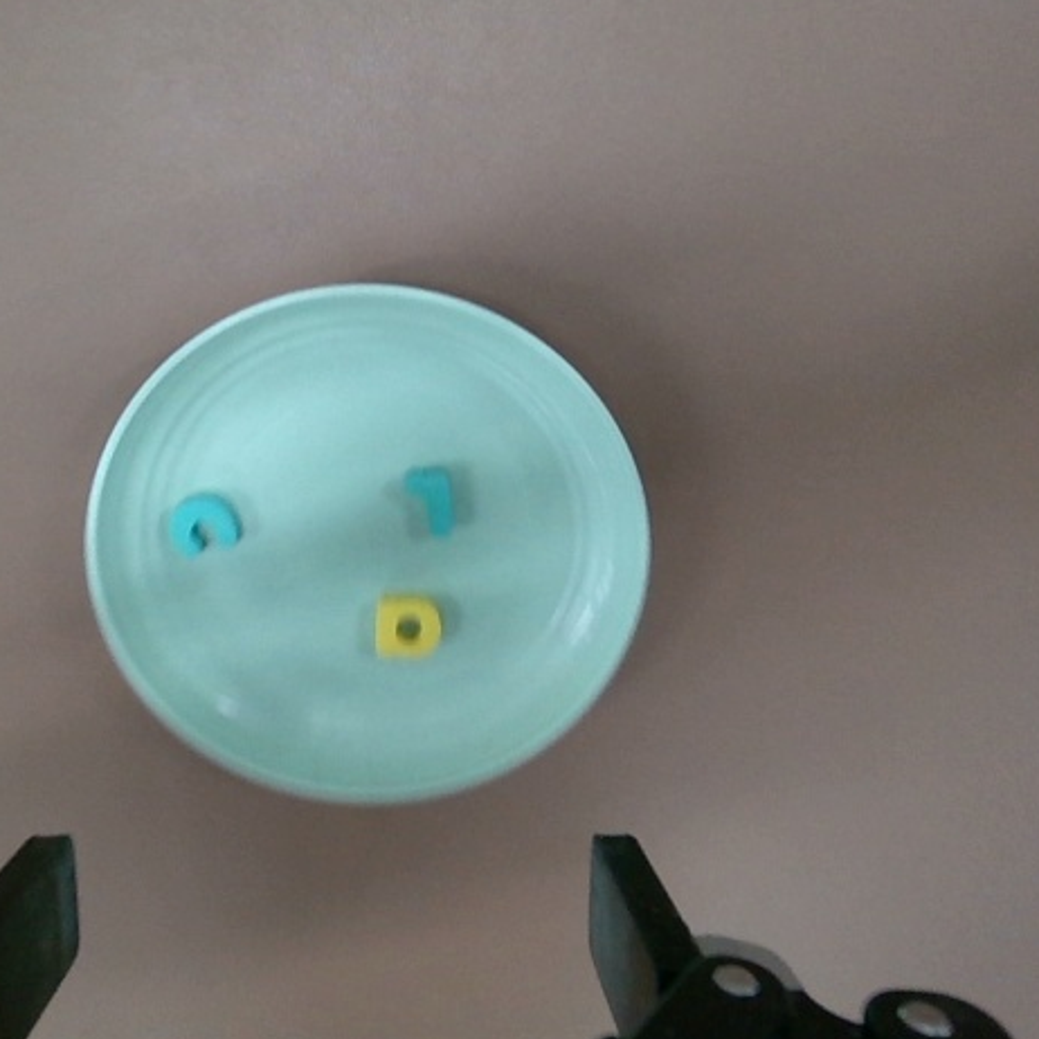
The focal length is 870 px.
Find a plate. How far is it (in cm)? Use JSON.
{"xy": [282, 430], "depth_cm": 30.8}
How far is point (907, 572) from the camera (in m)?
0.339
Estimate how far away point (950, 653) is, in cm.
35.2
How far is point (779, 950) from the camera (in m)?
0.408
